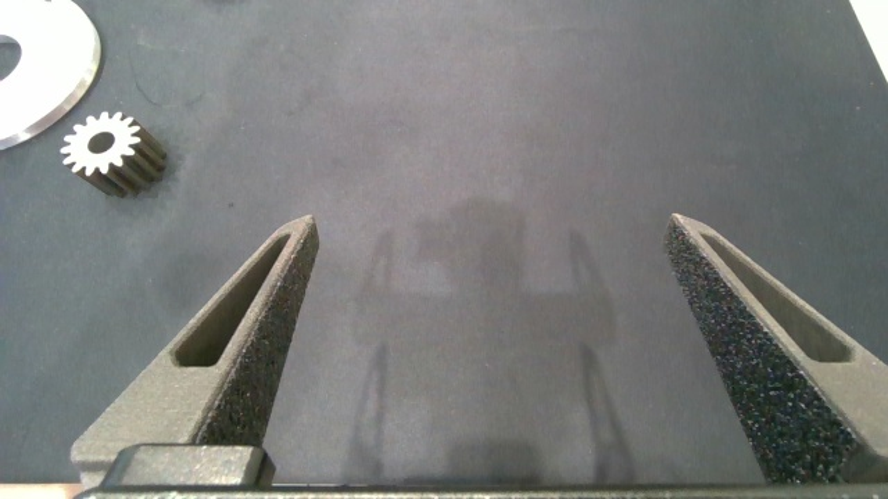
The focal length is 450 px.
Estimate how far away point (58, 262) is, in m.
0.25
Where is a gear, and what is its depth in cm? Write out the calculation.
Location: (115, 157)
Edge pixels: (90, 183), (140, 125)
Apparent span = √((140 − 90)² + (183 − 125)²) = 77 px
Real span ≈ 4.1 cm
Depth = focal length × real span / apparent span = 450 × 4.1 / 77 = 24.0 cm
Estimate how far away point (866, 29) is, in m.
0.31
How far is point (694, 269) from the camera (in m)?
0.11
